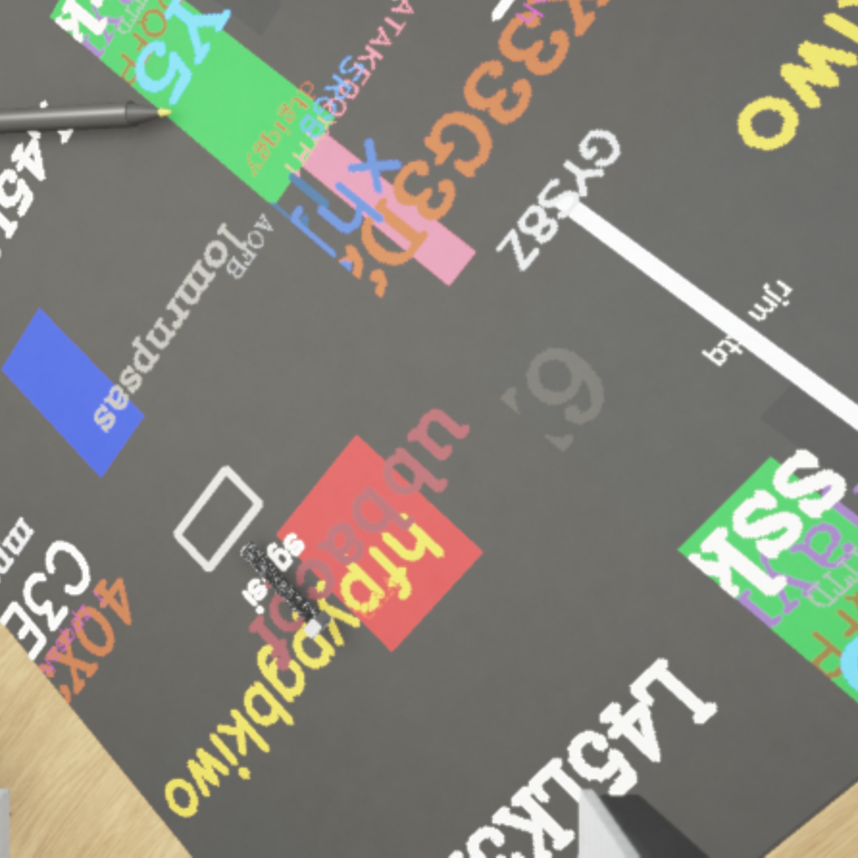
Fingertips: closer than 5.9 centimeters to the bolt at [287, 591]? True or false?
False.
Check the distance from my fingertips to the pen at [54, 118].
Approx. 25.6 centimeters.
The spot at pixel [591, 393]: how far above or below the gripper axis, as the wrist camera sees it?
Up by 6.5 centimeters.
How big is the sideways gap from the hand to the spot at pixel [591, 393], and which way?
Right by 8.2 centimeters.
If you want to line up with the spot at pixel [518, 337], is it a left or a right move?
Right.
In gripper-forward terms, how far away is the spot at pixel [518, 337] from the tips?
Approx. 11.4 centimeters.
